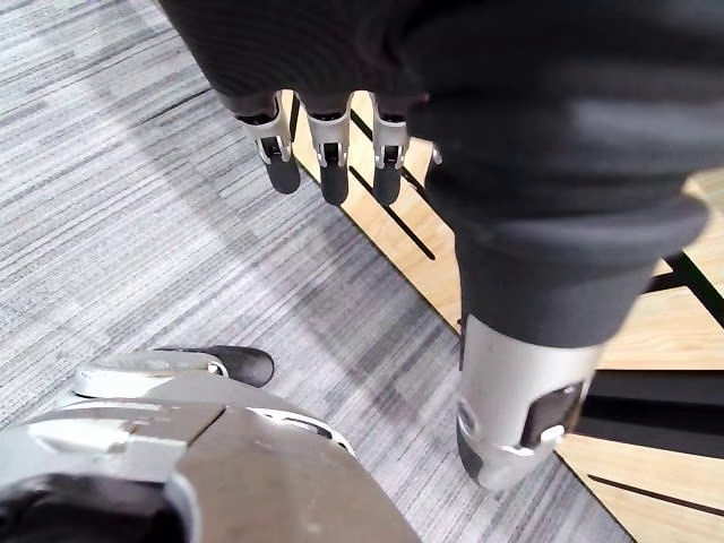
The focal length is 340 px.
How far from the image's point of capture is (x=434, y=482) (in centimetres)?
66.2

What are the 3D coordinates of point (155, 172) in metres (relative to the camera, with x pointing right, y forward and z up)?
(-0.406, 0.637, 0.202)

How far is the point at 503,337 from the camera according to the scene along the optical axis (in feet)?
0.258

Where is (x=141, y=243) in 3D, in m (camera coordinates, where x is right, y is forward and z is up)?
(-0.408, 0.602, 0.065)

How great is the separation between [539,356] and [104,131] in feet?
2.695

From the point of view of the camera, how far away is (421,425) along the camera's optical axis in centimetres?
67.7

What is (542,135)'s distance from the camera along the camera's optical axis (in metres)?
0.046

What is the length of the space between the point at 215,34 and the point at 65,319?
0.679 meters

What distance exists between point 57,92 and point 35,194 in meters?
0.206

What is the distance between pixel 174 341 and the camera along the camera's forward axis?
1.897 feet

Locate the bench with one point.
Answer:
[417, 249]

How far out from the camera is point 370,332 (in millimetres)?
684

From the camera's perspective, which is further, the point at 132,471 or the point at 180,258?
the point at 180,258

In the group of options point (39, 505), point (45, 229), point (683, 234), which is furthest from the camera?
point (45, 229)

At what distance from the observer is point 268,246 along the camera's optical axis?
2.173 feet

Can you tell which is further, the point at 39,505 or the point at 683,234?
the point at 39,505

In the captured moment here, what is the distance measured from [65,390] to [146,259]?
0.233 metres

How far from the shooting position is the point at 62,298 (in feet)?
1.809
